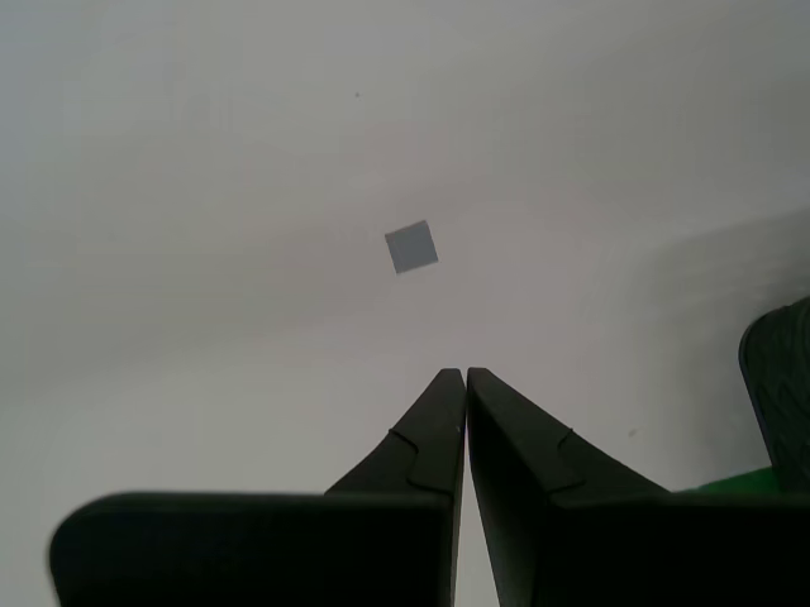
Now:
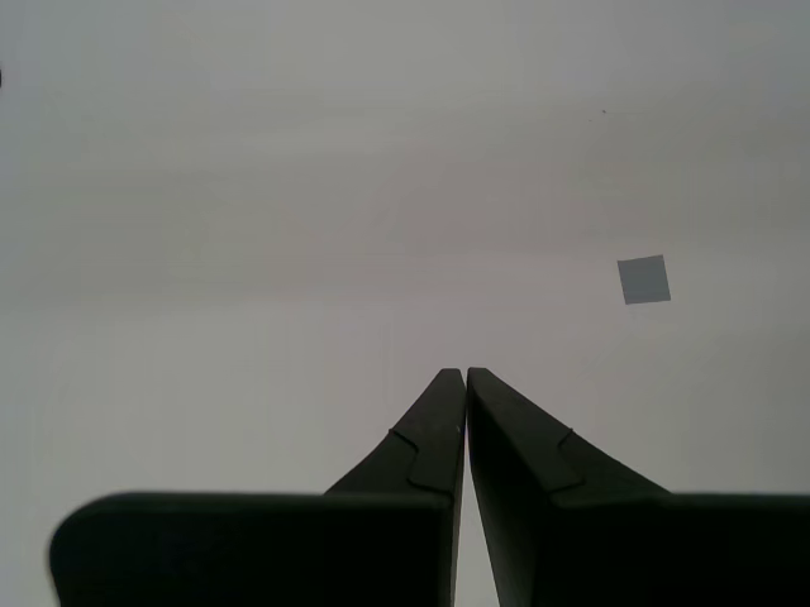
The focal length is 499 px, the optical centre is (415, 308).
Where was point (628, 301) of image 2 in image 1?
[401, 270]
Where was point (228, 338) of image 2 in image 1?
[57, 377]
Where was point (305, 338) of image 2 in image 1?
[122, 364]
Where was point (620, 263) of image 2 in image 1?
[390, 236]
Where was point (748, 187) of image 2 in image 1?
[501, 137]
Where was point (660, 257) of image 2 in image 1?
[425, 222]
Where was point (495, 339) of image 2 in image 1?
[285, 331]
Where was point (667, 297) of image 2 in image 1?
[437, 259]
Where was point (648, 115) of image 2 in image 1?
[401, 89]
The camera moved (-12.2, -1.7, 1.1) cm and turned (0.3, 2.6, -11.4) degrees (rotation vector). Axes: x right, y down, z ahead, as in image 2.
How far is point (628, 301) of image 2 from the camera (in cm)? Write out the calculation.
Same point in image 1: (401, 270)
Lens distortion: small
With the camera's turn undone = (401, 270) rotated by (-0.3, -2.6, 11.4) degrees = (386, 268)
Disparity in x = 386 − 628 = -242 px
Pixels from centre = 386 − 415 = -29 px
Depth = (focal length × move right − pixels from centre × move ahead) / disparity = (499 × (-12.2) − (-29) × 1.1) / (-242) = (-6087.8 − (-31.9)) / (-242) = -6055.9 / (-242) = 25.0 cm
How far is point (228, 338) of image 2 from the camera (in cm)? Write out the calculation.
Same point in image 1: (57, 377)
Lens distortion: small
With the camera's turn undone = (57, 377) rotated by (-0.3, -2.6, 11.4) degrees = (14, 305)
Disparity in x = 14 − 228 = -214 px
Pixels from centre = 14 − 415 = -401 px
Depth = (focal length × move right − pixels from centre × move ahead) / disparity = (499 × (-12.2) − (-401) × 1.1) / (-214) = (-6087.8 − (-441.1)) / (-214) = -5646.7 / (-214) = 26.4 cm
